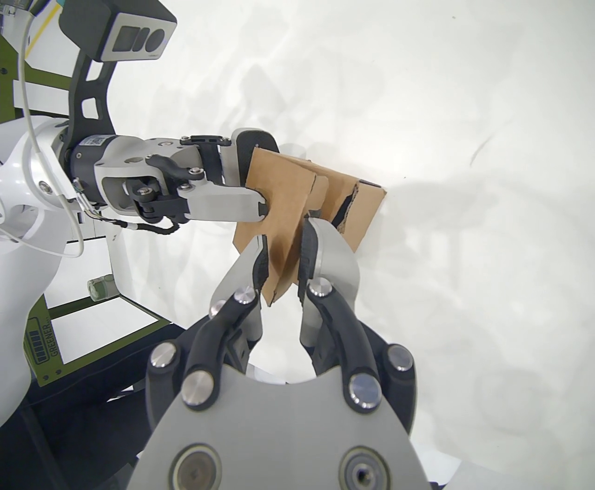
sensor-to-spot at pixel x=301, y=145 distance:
23 cm.
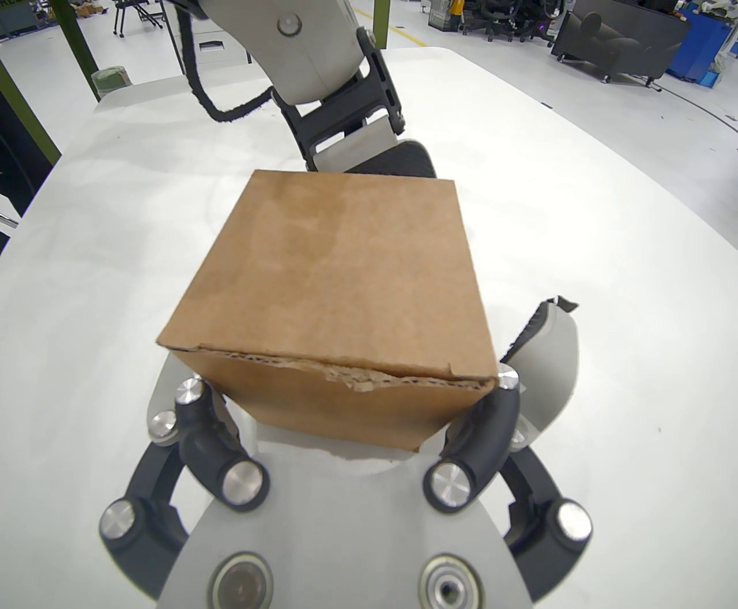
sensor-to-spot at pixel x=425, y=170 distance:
12 cm.
